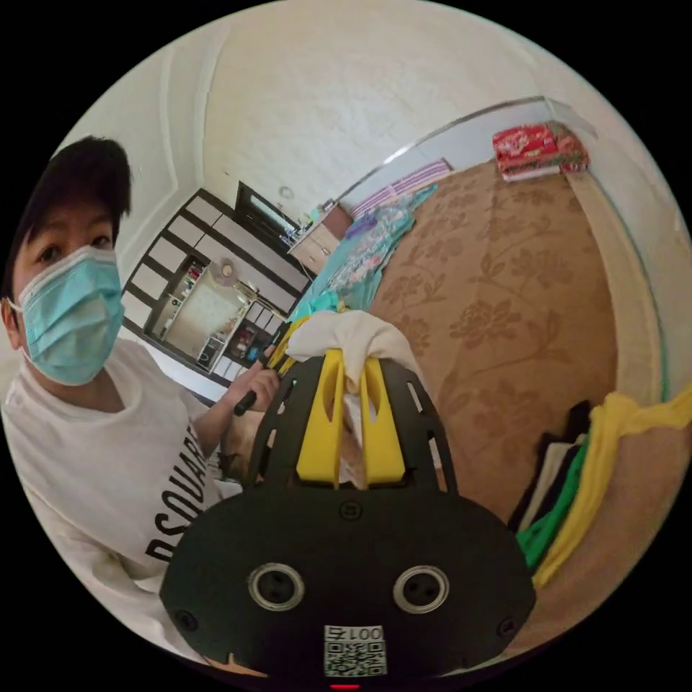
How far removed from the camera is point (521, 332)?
0.408 metres

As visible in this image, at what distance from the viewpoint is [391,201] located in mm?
1684

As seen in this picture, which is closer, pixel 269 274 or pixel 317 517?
pixel 317 517

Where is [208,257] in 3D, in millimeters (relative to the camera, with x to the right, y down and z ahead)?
(-2650, -1845, 3051)

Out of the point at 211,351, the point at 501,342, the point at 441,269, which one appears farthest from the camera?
the point at 211,351

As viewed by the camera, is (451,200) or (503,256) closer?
(503,256)

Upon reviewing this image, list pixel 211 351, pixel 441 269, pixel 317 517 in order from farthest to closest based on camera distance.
pixel 211 351, pixel 441 269, pixel 317 517

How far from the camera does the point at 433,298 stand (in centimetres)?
71.0

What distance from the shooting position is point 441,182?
1.199 meters

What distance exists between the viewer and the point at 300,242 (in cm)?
255.1

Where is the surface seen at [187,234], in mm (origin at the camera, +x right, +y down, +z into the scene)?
(-3079, -2295, 2721)

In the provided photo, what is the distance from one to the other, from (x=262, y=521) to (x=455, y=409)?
51.7 cm

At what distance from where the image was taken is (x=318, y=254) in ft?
8.654

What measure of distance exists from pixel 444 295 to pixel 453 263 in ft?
0.578

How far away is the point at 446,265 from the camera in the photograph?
0.737 m

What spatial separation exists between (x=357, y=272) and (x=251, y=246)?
328.6cm

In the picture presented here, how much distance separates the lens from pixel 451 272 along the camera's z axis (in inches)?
27.48

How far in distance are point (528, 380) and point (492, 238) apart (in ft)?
1.971

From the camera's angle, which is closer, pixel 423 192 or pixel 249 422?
pixel 423 192

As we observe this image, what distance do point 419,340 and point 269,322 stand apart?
3941 millimetres

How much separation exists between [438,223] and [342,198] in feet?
5.606

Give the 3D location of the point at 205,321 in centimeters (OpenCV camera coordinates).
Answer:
(-291.8, -67.7, 349.8)

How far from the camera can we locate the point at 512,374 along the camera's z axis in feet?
1.277
